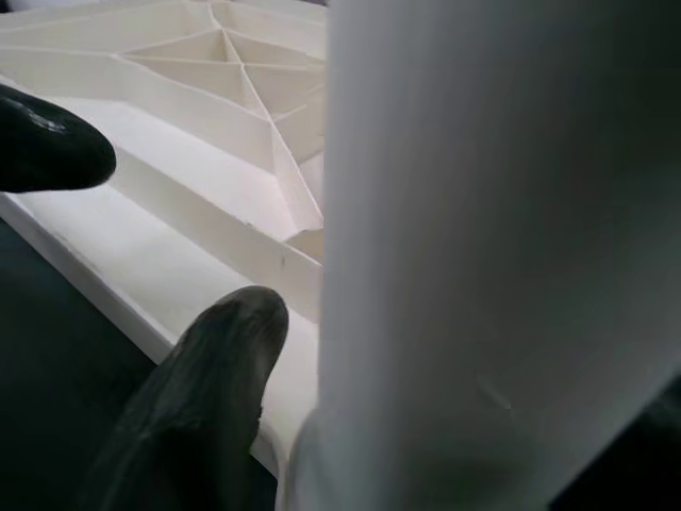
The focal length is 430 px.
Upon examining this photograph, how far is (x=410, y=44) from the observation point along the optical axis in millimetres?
99

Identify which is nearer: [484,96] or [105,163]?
[484,96]

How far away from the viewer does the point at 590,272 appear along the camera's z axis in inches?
2.53

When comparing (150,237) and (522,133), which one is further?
(150,237)

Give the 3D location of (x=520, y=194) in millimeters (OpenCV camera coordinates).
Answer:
(25, -8, 61)

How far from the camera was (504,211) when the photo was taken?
0.182 feet

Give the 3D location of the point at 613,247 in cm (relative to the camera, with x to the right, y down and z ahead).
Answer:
(3.5, 0.0, 5.5)

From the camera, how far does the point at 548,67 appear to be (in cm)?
4.8

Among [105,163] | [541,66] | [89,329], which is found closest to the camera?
[541,66]

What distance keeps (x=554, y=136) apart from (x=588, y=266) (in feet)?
0.07

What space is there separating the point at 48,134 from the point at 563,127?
11.4 cm

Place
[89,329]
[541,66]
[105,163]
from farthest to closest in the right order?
1. [89,329]
2. [105,163]
3. [541,66]

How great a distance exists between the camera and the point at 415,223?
71 millimetres

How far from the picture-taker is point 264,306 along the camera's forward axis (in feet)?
0.26

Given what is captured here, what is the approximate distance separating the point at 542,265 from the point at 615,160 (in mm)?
18

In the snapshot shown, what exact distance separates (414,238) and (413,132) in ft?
0.09

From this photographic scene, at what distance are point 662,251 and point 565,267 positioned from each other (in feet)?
0.05

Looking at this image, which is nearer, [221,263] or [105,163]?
[105,163]

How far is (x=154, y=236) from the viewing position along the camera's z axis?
0.17m

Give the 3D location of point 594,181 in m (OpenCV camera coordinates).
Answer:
(0.038, -0.010, 0.065)

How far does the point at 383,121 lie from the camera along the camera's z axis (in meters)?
0.09

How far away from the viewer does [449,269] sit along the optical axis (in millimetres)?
75
